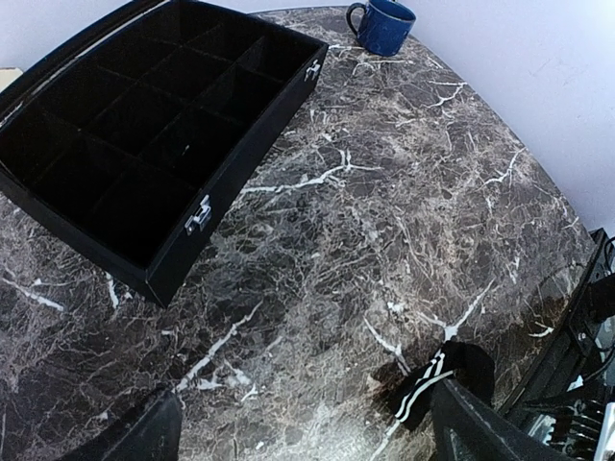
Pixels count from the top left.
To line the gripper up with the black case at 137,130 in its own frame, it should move 17 centimeters to the left and 6 centimeters up.
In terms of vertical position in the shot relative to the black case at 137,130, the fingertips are further down.
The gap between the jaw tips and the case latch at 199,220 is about 17 centimeters.
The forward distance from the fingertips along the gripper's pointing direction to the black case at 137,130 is 26 centimeters.
